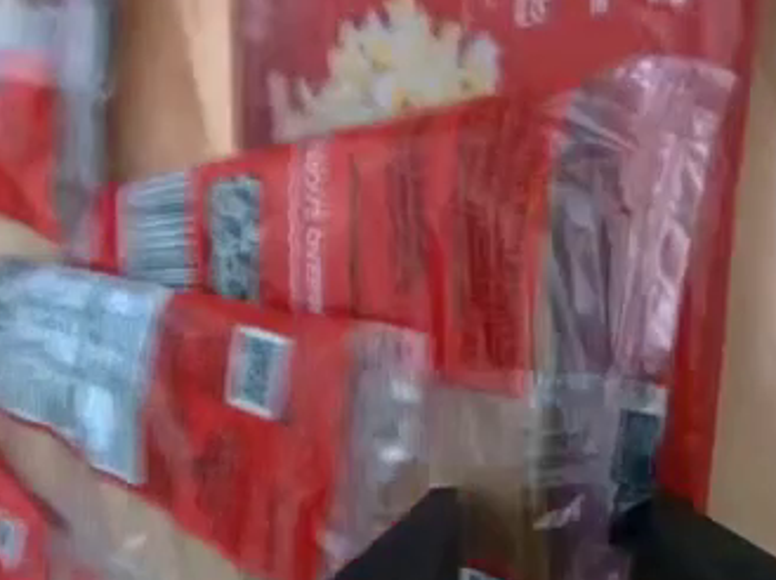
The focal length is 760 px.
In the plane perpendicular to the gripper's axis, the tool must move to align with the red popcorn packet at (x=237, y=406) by 0.053 m to the left and 0.006 m up.
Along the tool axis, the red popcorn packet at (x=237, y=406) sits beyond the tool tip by 0.027 m.
